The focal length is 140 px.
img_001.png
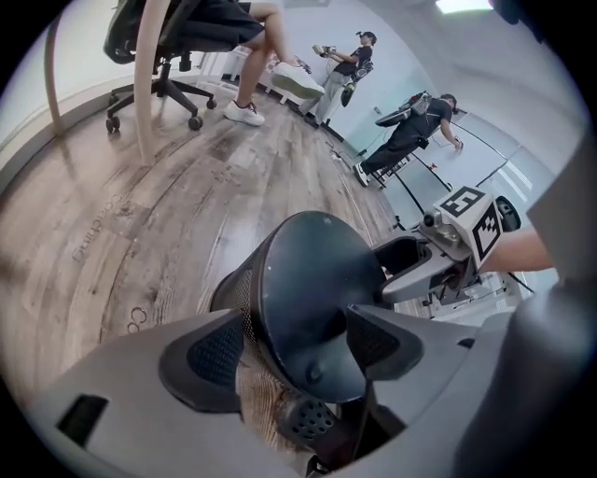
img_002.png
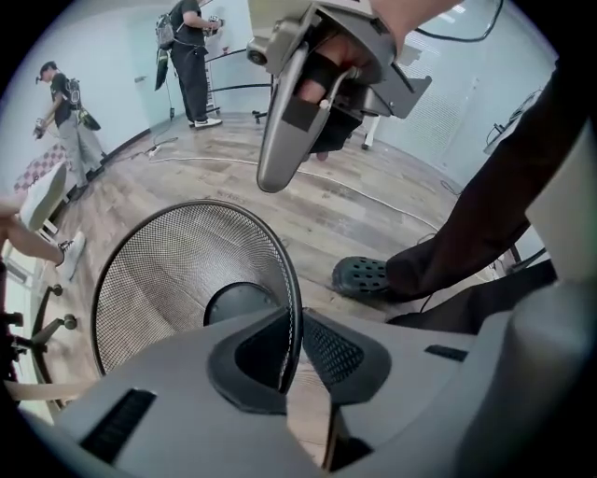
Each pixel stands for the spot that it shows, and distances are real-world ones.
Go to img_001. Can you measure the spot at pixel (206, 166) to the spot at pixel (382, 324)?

Approximately 60.7 cm

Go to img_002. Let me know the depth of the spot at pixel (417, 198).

Approximately 66.2 cm

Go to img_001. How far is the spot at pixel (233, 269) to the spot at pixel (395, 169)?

Approximately 295.0 cm

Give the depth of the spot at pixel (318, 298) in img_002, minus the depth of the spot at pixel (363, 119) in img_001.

-189.1 cm

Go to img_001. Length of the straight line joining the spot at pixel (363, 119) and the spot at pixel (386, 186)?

Approximately 153.2 cm

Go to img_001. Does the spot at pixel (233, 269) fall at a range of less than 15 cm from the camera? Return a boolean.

False

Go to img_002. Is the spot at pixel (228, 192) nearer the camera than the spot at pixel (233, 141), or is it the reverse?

The spot at pixel (228, 192)

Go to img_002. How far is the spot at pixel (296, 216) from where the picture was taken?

Approximately 50.0 cm

